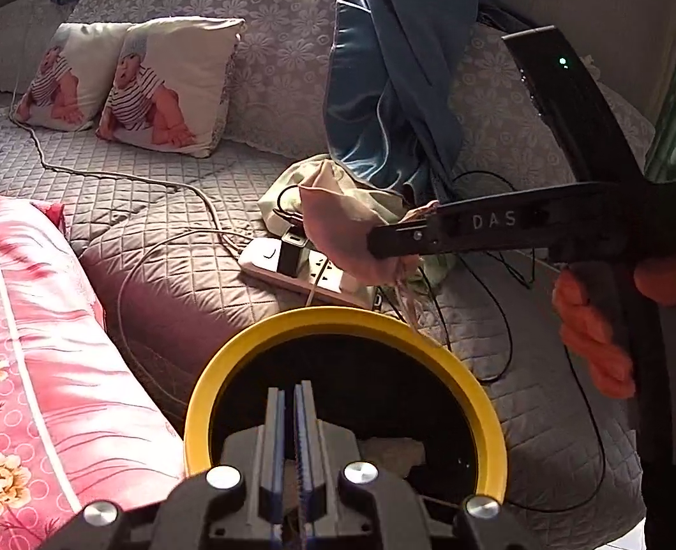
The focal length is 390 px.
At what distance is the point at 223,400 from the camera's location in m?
0.30

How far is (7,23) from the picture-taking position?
3.577ft

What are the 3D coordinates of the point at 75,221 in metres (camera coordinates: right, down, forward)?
(-0.448, -0.100, 0.564)

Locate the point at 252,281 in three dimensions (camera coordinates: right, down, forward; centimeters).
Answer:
(-12.0, 0.9, 54.3)

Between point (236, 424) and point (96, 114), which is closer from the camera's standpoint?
point (236, 424)

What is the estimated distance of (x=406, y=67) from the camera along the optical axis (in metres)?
0.72

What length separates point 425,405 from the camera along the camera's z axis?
386 millimetres

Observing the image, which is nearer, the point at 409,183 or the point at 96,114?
the point at 409,183

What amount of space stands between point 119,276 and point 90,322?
0.22 m

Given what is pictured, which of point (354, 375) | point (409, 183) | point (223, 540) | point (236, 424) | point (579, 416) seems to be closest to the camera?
point (223, 540)

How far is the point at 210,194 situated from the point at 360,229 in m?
0.56

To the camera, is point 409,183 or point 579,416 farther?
point 409,183

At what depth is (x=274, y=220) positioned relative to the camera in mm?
634

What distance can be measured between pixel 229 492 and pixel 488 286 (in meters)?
0.69

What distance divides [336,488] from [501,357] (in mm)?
532

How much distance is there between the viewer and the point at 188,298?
0.50 metres

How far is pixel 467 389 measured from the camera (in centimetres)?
35.2

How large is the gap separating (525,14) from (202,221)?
3.372ft

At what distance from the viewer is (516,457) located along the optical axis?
414 millimetres

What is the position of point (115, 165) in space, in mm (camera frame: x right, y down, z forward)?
(-495, -260, 765)

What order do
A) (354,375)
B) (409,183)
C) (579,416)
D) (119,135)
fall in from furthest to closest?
(119,135)
(409,183)
(579,416)
(354,375)

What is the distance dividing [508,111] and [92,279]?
0.91m

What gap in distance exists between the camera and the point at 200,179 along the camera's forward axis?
790 millimetres
